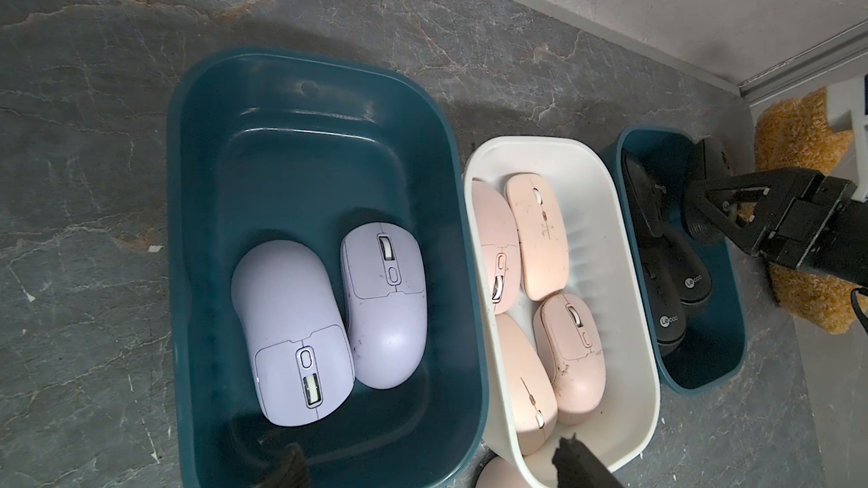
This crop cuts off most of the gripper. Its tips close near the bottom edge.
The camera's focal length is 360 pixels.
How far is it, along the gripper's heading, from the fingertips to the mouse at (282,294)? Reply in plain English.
Only counting the approach direction, the mouse at (282,294) is forward of the fingertip plane by 12.3 cm.

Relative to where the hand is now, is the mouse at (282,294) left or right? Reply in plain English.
In the photo, the mouse at (282,294) is found to the left of the gripper.

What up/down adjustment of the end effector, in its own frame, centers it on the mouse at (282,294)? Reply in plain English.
The up/down offset of the mouse at (282,294) from the tool axis, in the end effector's frame, is 2.5 cm down.

